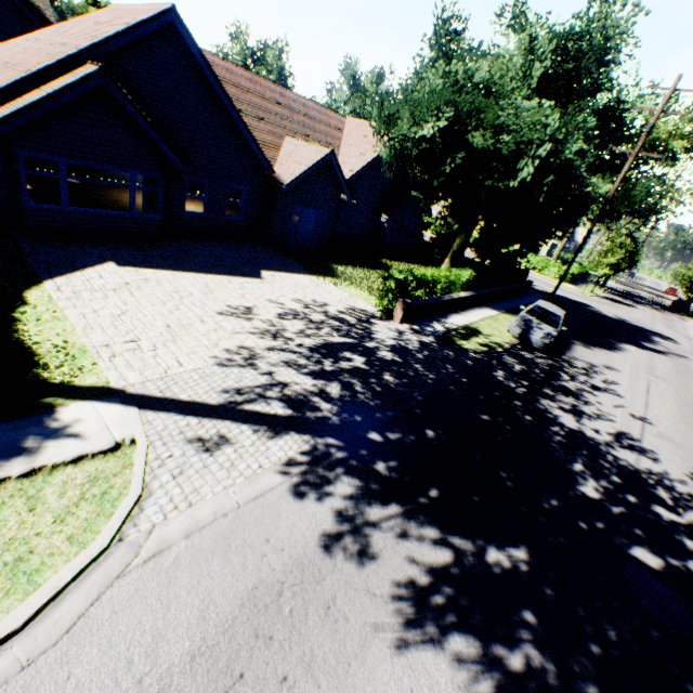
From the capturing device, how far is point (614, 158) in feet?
66.4

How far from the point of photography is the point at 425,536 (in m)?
5.64

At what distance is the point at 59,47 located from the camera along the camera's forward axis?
1162cm

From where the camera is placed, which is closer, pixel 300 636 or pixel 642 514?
pixel 300 636

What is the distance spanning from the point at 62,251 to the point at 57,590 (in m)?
11.1

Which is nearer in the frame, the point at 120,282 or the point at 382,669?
the point at 382,669

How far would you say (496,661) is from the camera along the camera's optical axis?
4.36m

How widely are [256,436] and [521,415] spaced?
302 inches

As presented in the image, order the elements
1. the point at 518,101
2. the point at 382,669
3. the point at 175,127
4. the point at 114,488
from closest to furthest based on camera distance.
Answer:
the point at 382,669
the point at 114,488
the point at 175,127
the point at 518,101

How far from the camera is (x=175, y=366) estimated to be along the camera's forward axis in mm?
7684

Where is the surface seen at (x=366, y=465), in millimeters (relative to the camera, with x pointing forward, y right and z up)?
(6652, 385, -2276)

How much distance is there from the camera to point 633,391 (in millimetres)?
14586

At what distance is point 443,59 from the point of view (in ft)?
55.2

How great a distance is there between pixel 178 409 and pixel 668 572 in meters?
9.63

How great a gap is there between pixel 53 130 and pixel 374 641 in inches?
596

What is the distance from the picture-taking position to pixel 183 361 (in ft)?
26.0

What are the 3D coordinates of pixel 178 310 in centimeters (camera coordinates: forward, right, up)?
(989, -481, 104)

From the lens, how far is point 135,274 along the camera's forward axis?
36.6 ft

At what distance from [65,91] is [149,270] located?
17.2 feet

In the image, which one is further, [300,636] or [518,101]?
[518,101]

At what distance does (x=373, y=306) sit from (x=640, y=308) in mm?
41878

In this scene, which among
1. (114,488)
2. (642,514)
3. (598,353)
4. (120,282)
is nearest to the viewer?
(114,488)

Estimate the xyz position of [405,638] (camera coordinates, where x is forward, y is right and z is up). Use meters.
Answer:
(4.30, 0.73, -3.62)
